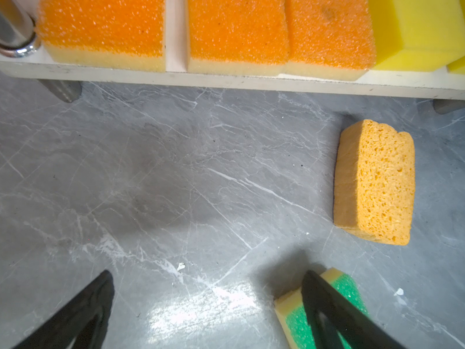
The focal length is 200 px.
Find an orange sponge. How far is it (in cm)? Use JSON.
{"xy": [237, 32], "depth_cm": 12.9}
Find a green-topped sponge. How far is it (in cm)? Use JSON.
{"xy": [290, 309], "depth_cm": 16.1}
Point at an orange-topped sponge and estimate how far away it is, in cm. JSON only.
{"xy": [98, 33], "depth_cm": 11.3}
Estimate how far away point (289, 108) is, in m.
0.227
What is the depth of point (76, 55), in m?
0.119
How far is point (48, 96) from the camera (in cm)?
18.3
